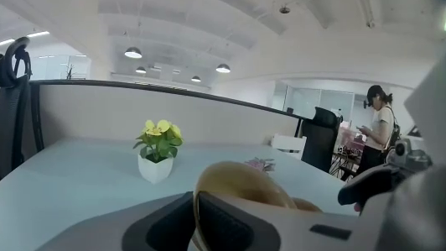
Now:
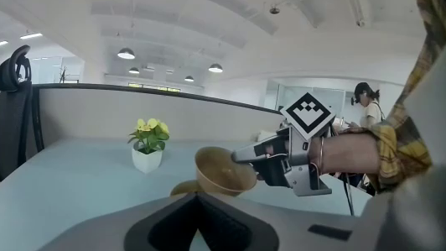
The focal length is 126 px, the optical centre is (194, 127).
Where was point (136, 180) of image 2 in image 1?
[142, 192]
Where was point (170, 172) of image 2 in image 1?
[182, 182]
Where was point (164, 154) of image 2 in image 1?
[175, 162]
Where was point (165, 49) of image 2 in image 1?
[172, 48]
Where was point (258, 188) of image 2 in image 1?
hidden
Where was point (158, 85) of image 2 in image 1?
[165, 84]
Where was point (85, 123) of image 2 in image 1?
[88, 123]
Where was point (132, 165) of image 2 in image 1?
[138, 174]
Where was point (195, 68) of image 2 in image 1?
[202, 68]
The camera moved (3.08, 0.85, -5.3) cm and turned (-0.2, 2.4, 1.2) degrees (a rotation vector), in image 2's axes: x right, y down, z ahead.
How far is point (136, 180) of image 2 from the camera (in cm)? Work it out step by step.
Same point in image 1: (142, 192)
Lens distortion: too large to triangulate
Estimated depth ≈ 30.4 cm
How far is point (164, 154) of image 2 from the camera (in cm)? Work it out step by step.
Same point in image 1: (175, 162)
Lens distortion: small
Corrected for the turn = (175, 162) rotated by (0.2, -2.4, -1.2) degrees = (170, 162)
Disparity in y = 162 - 154 = 8 px, too small to triangulate
Estimated depth ≈ 48.5 cm
